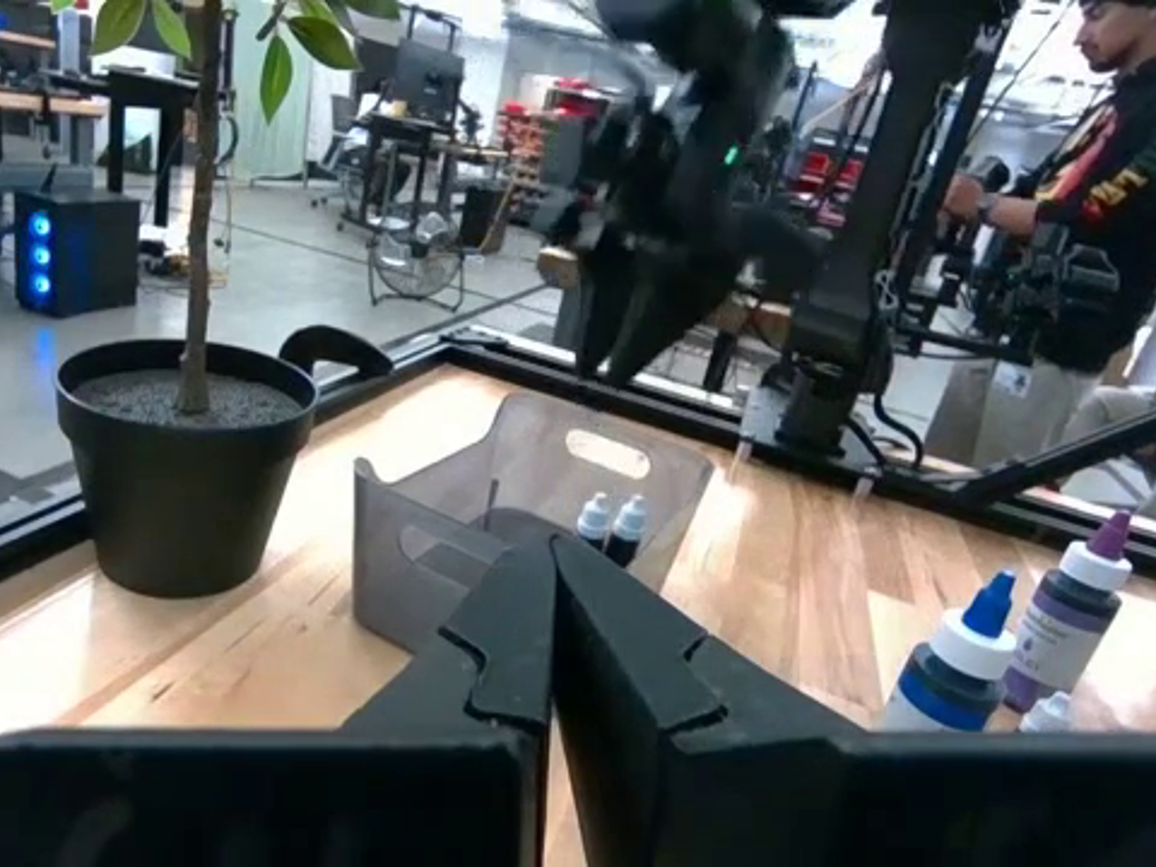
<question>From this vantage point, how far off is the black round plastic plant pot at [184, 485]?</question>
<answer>13.5 inches.</answer>
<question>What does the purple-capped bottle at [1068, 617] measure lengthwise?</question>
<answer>4.8 inches.</answer>
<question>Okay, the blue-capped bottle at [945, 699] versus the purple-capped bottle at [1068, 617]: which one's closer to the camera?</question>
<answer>The blue-capped bottle.</answer>
